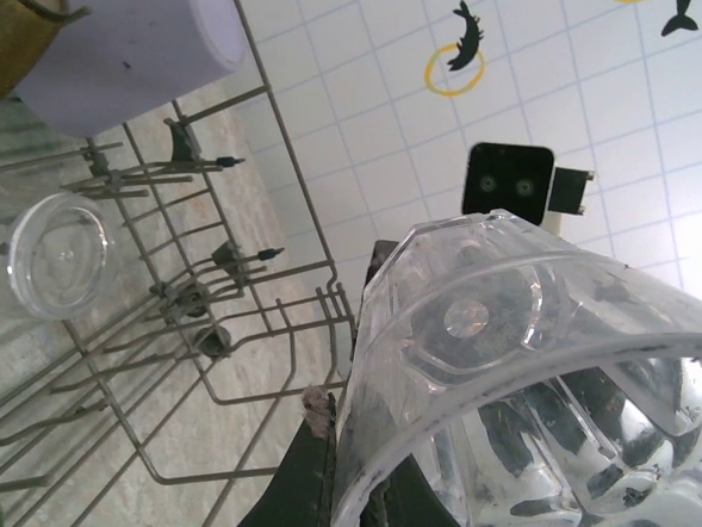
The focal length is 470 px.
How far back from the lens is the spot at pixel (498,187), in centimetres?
23.9 cm
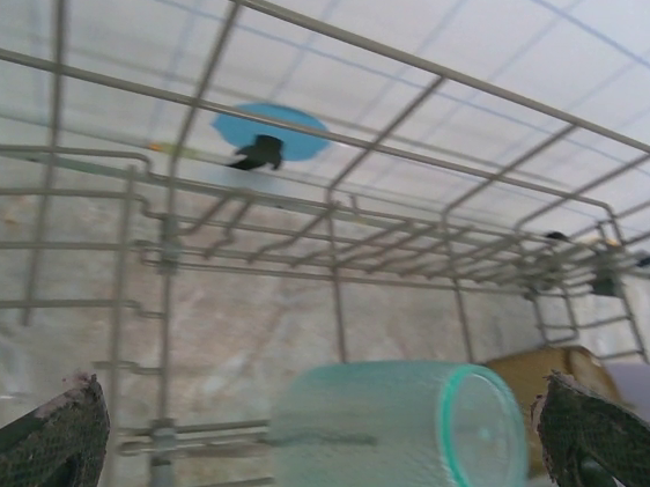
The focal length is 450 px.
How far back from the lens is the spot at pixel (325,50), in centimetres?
27.5 cm
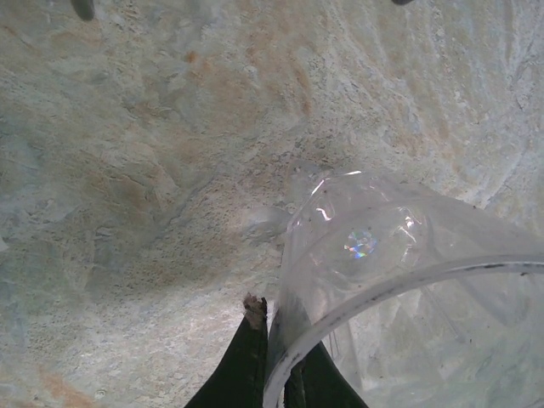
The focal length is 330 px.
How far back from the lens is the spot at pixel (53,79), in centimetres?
12.3 cm
